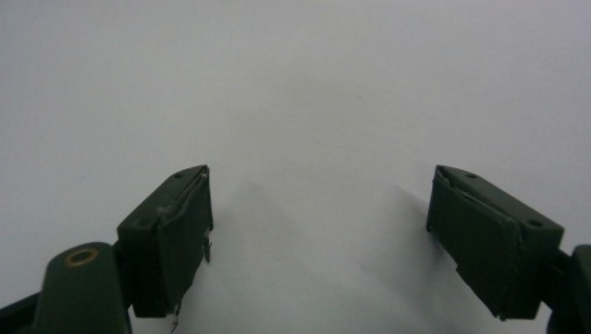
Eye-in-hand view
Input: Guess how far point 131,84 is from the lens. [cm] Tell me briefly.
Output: Point 131,84 sits 13.9 centimeters from the camera.
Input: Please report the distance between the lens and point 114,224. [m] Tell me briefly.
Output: The z-distance from the camera to point 114,224 is 0.107 meters.
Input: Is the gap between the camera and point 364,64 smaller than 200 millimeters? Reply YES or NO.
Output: YES
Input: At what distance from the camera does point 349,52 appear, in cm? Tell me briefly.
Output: The estimated depth of point 349,52 from the camera is 15.1 centimeters.
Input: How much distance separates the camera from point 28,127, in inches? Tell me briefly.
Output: From the lens, point 28,127 is about 5.0 inches away.
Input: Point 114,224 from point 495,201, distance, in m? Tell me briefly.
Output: The real-world distance between point 114,224 and point 495,201 is approximately 0.116 meters.
